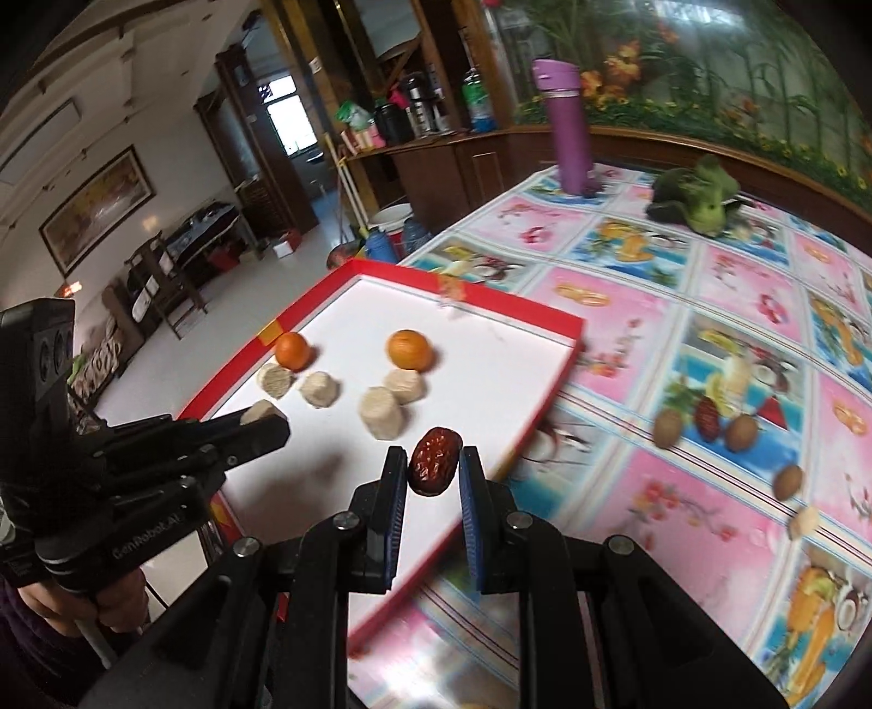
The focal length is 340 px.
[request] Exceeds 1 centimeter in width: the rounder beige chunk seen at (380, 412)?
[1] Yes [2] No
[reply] [1]
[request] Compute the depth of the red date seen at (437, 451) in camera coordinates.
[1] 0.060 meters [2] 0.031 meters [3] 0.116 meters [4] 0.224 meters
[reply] [3]
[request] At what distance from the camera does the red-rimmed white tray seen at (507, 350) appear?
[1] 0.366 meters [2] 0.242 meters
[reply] [2]
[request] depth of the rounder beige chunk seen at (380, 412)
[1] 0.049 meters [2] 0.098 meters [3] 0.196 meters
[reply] [3]
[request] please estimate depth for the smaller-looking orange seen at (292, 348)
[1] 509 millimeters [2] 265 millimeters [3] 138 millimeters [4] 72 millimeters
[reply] [2]
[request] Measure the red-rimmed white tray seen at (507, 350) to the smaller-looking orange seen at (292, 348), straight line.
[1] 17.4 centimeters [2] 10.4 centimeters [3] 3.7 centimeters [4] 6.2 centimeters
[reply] [1]
